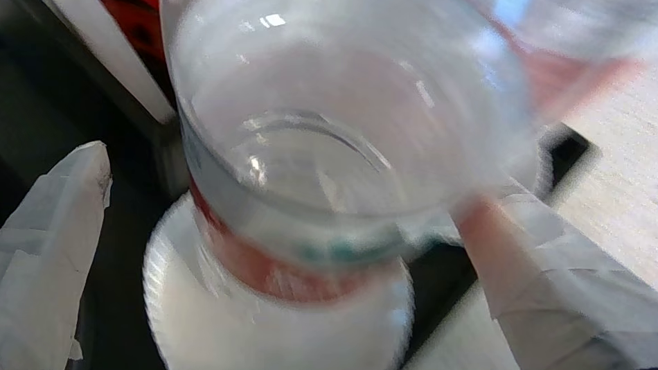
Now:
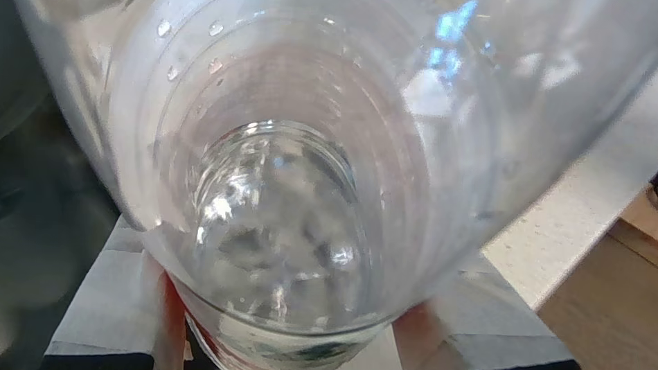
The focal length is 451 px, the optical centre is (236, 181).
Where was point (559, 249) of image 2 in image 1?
out of view
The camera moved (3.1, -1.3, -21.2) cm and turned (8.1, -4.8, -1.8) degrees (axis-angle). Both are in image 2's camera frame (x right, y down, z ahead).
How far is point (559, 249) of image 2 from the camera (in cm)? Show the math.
Match in image 1: out of view, so can't triangulate
Depth by eye: about 39.3 cm
